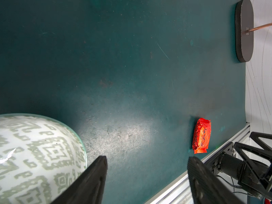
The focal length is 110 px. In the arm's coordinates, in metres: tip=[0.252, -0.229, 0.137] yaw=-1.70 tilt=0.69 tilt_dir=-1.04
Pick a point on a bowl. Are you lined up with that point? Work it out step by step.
Bowl: pixel (30, 158)
Where the gripper would land if it went straight down: (108, 125)
Offset right in the image ≈ -0.097 m
Offset up in the image ≈ -0.022 m
Image right, in the arm's axes = (cos(yaw), sin(yaw)) = (cos(-1.70), sin(-1.70)) = (-0.129, -0.992)
Image up, in the arm's axes = (-sin(yaw), cos(yaw)) = (0.992, -0.129)
Move = offset right * image right + offset up * image up = -0.097 * (-0.129, -0.992) + (-0.022) * (0.992, -0.129) = (-0.009, 0.099) m
Goal = tip + move = (0.252, -0.229) + (-0.009, 0.099) = (0.243, -0.130) m
Distance to move = sqrt((-0.009)^2 + 0.099^2) = 0.099 m
Lined up (within 0.02 m)? 0.099 >= 0.02, so no
